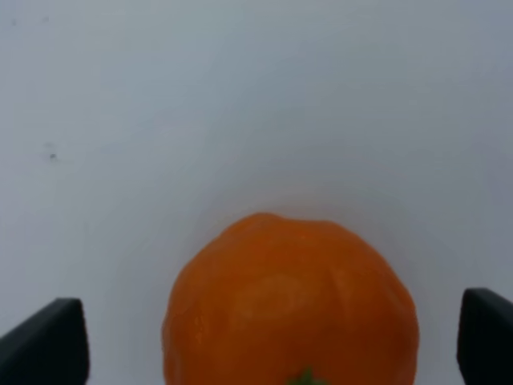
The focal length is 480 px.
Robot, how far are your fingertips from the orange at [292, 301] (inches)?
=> 0.3 in.
